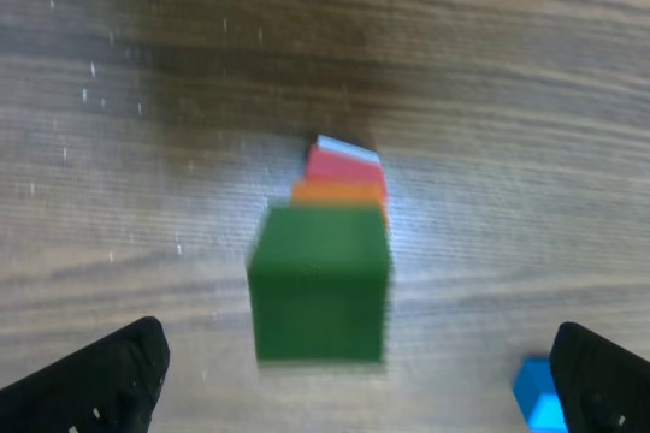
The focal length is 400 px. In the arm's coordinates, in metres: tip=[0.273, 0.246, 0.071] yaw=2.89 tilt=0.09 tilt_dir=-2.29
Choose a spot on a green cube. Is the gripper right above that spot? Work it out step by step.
Green cube: pixel (320, 283)
Going straight down, the gripper lands at: (353, 210)
Error right in the image ≈ -0.007 m
Error up in the image ≈ 0.027 m (measured parallel to the ground, though from here the point appears below the landing spot)
Image right, in the arm's axes = (cos(yaw), sin(yaw)) = (cos(2.89), sin(2.89)) = (-0.969, 0.249)
Image up, in the arm's axes = (-sin(yaw), cos(yaw)) = (-0.249, -0.969)
Move = error right × image right + error up × image up = -0.007 × (-0.969, 0.249) + 0.027 × (-0.249, -0.969) = (0.000, -0.028) m
Goal = tip + move = (0.273, 0.246) + (0.000, -0.028) = (0.273, 0.218) m
Distance to move = √(0.000² + (-0.028)²) = 0.028 m
Lined up (within 0.02 m)? 0.028 ≥ 0.02, so no
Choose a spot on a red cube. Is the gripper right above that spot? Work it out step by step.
Red cube: pixel (344, 159)
Going straight down, the gripper lands at: (353, 210)
Error right in the image ≈ -0.003 m
Error up in the image ≈ 0.029 m
Image right, in the arm's axes = (cos(yaw), sin(yaw)) = (cos(2.89), sin(2.89)) = (-0.969, 0.249)
Image up, in the arm's axes = (-sin(yaw), cos(yaw)) = (-0.249, -0.969)
Move = error right × image right + error up × image up = -0.003 × (-0.969, 0.249) + 0.029 × (-0.249, -0.969) = (-0.004, -0.029) m
Goal = tip + move = (0.273, 0.246) + (-0.004, -0.029) = (0.269, 0.217) m
Distance to move = √((-0.004)² + (-0.029)²) = 0.029 m
Lined up (within 0.02 m)? 0.029 ≥ 0.02, so no
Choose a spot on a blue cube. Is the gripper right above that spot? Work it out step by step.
Blue cube: pixel (538, 393)
Going straight down, the gripper lands at: (353, 210)
Error right in the image ≈ 0.099 m
Error up in the image ≈ -0.097 m
Image right, in the arm's axes = (cos(yaw), sin(yaw)) = (cos(2.89), sin(2.89)) = (-0.969, 0.249)
Image up, in the arm's axes = (-sin(yaw), cos(yaw)) = (-0.249, -0.969)
Move = error right × image right + error up × image up = 0.099 × (-0.969, 0.249) + (-0.097) × (-0.249, -0.969) = (-0.072, 0.119) m
Goal = tip + move = (0.273, 0.246) + (-0.072, 0.119) = (0.201, 0.365) m
Distance to move = √((-0.072)² + 0.119²) = 0.139 m
Lined up (within 0.02 m)? 0.139 ≥ 0.02, so no
